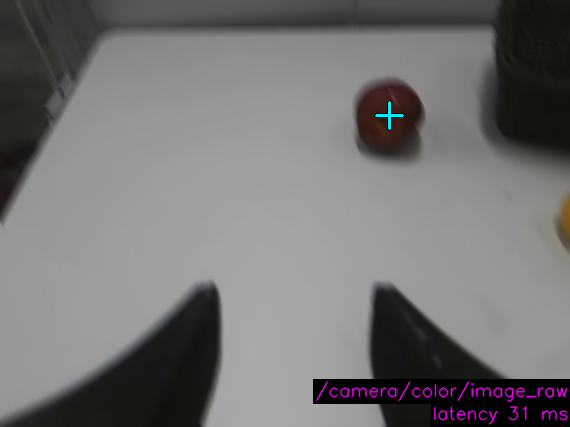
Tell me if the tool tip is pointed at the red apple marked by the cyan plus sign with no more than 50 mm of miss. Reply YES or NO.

NO.

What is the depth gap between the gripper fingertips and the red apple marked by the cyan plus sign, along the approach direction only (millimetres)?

Around 360 mm.

